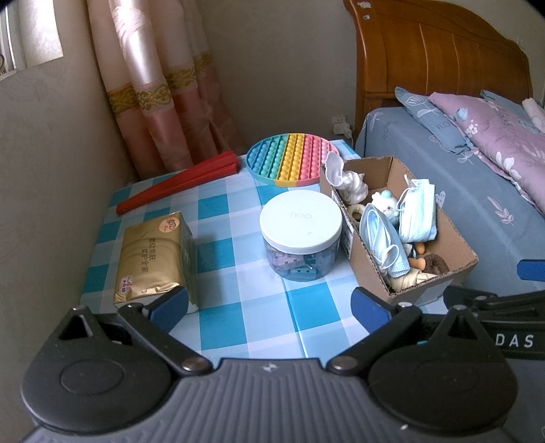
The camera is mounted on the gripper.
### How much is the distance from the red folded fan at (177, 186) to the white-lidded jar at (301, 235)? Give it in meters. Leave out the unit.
0.304

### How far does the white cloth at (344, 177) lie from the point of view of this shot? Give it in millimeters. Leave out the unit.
323

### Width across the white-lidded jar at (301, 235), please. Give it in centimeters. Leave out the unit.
8.3

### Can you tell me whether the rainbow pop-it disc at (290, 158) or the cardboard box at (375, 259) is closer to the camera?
cardboard box

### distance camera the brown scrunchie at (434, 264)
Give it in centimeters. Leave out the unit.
26.9

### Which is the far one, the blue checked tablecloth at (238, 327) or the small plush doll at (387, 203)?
small plush doll

